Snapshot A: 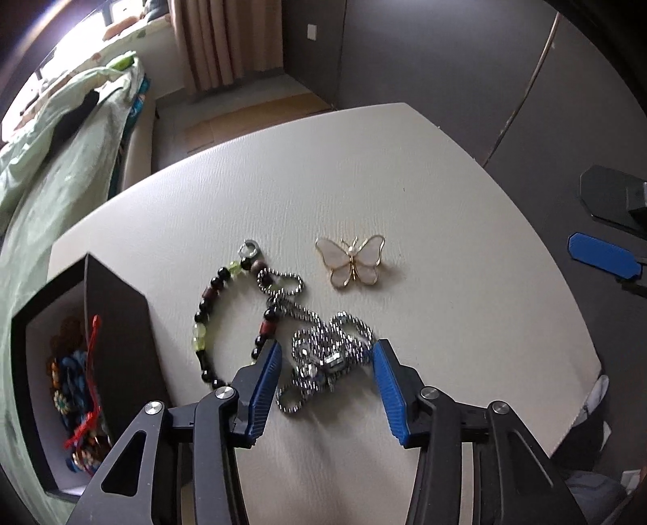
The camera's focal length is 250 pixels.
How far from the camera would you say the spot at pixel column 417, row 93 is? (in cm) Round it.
53 cm
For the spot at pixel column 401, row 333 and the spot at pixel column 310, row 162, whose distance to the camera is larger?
the spot at pixel column 310, row 162
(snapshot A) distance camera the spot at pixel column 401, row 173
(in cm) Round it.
18 cm
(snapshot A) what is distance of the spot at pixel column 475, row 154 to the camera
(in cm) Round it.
48 cm
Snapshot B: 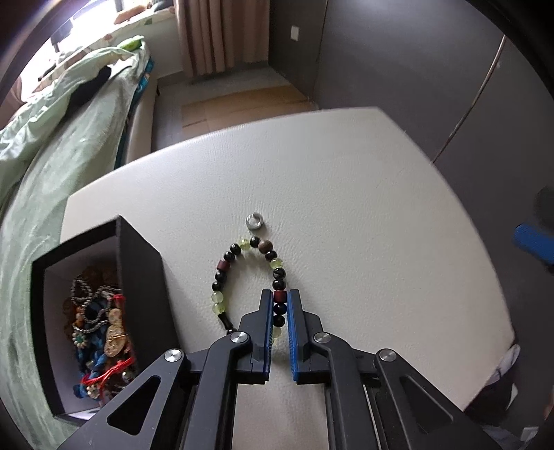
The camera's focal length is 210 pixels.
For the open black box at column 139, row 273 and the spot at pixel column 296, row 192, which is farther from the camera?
the spot at pixel column 296, row 192
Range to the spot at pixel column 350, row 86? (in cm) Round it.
65 cm
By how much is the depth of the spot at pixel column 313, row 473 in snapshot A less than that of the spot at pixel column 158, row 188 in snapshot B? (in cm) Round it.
7 cm
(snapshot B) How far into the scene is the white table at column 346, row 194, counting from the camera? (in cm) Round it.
17 cm
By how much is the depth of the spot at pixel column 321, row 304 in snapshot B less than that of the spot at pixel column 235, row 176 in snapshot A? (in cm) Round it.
3 cm
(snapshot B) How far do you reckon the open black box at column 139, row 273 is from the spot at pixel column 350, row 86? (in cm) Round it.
92 cm
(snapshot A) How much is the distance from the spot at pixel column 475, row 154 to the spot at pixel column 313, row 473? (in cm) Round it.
68 cm
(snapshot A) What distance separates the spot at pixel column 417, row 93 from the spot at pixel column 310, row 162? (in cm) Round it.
63 cm
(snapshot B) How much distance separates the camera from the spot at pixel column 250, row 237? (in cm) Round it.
15 cm
